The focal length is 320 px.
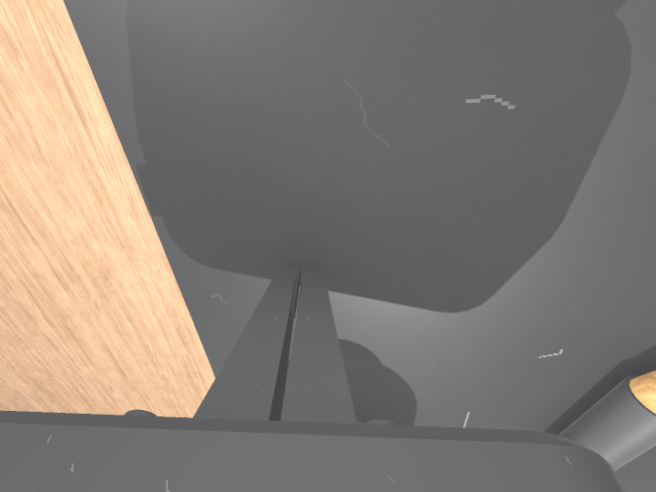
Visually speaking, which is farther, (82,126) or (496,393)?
(82,126)

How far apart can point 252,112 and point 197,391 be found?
1549mm

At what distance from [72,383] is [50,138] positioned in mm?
1322

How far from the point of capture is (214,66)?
7.0 cm

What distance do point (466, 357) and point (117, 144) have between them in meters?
0.928

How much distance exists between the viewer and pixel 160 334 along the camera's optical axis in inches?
46.86

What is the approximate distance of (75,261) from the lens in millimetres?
1054

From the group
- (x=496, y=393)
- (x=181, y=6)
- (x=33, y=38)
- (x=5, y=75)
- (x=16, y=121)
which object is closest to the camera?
(x=181, y=6)

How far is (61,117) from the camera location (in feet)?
2.538

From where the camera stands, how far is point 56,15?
0.648m

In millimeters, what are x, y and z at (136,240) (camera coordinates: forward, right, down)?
(950, -574, -15)

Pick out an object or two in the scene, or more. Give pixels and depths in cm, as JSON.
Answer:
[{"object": "marker", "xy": [620, 422], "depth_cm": 9.0}]

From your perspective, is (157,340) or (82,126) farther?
(157,340)

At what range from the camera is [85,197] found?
2.939ft

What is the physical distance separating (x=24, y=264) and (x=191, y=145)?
1.468 meters

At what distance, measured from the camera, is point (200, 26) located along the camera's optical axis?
6.7 cm

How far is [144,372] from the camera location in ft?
4.478

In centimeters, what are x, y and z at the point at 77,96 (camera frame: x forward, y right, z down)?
(73.4, -57.8, -34.7)
